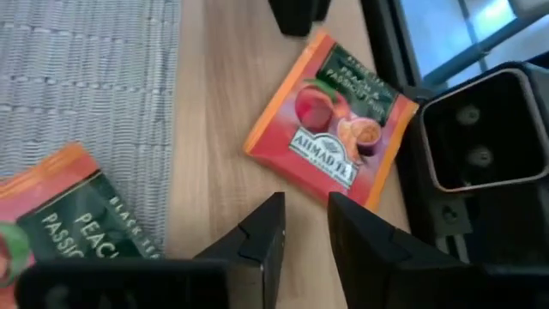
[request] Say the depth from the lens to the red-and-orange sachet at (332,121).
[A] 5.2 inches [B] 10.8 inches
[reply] A
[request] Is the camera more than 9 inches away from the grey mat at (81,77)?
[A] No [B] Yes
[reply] A
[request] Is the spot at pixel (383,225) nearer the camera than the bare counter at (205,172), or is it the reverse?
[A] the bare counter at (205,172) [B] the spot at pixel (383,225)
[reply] B
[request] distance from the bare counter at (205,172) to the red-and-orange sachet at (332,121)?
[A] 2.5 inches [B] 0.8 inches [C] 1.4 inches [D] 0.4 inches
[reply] A
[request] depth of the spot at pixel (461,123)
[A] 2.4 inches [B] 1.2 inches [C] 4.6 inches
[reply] C
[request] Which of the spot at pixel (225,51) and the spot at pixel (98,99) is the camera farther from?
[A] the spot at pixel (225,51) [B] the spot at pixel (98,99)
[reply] A
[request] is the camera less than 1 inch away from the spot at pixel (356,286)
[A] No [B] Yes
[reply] A
